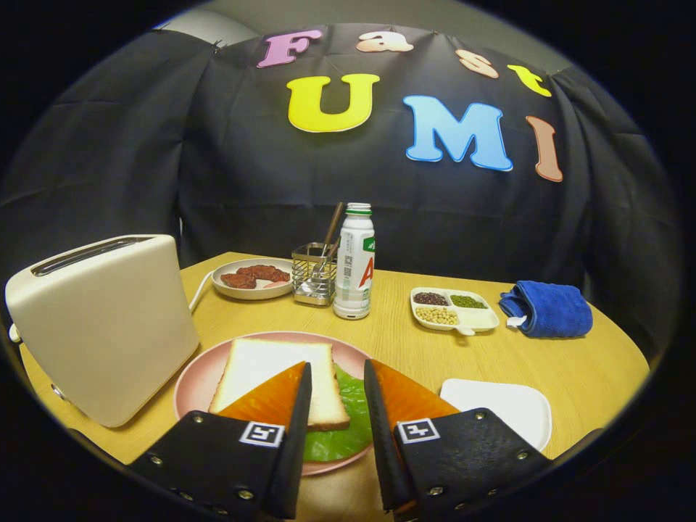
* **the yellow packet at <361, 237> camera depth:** not in frame
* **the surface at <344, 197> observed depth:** 26.7 in
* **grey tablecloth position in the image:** grey tablecloth not found
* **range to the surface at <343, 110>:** 24.1 in
